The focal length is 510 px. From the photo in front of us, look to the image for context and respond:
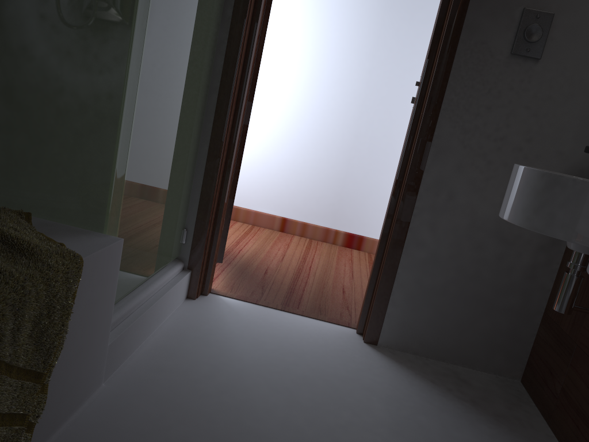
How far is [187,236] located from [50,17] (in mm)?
1057

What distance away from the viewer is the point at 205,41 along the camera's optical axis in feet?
6.13

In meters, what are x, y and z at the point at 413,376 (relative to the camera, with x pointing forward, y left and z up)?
(1.96, -0.46, -0.60)

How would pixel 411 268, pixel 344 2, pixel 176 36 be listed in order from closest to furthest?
pixel 176 36 → pixel 411 268 → pixel 344 2

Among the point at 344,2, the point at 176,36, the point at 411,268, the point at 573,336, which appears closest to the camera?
the point at 176,36

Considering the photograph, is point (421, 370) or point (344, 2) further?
point (344, 2)

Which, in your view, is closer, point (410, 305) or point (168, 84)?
point (168, 84)

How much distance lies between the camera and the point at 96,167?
1378 mm

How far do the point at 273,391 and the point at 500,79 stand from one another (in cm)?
139

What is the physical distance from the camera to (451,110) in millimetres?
1952

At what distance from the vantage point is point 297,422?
1512 mm

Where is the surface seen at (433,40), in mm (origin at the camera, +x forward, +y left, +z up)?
(1982, -540, 701)

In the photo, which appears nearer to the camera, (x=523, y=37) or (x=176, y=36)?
(x=176, y=36)

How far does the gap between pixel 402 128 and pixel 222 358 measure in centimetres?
229

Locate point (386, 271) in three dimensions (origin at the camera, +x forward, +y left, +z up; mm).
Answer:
(2099, -378, -207)

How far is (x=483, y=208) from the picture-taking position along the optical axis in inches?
79.0

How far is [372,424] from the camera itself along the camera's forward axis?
62.5 inches

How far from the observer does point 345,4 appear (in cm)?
341

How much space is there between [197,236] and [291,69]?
5.92ft

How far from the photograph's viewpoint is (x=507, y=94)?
1.92 m

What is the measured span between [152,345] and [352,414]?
72cm

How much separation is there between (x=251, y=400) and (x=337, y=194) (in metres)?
2.25

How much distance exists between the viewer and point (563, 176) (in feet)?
4.44
